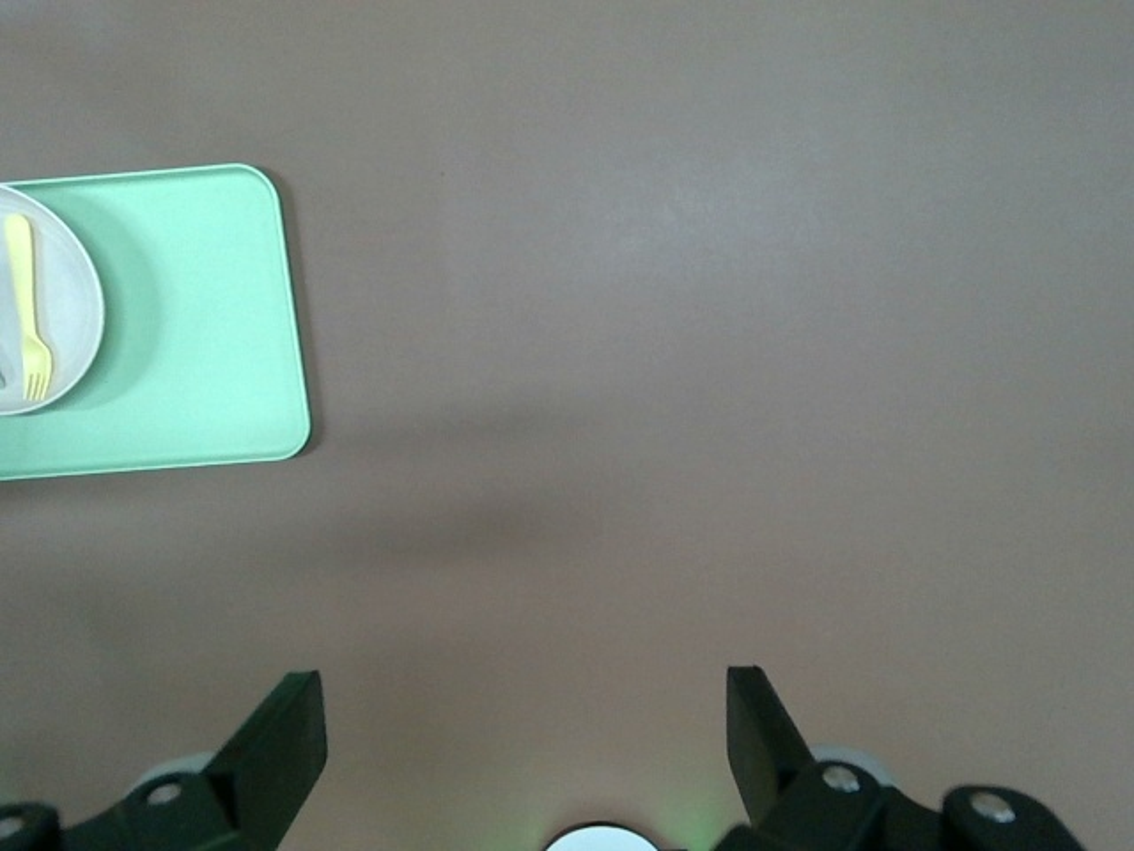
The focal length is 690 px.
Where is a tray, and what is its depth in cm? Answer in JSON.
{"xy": [195, 320], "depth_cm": 62.3}
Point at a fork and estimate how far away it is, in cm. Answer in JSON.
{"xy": [27, 302], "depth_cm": 61.7}
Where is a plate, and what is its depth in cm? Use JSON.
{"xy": [61, 320], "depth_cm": 62.1}
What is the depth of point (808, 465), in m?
0.642
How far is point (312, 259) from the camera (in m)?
0.616
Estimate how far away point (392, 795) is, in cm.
71.0
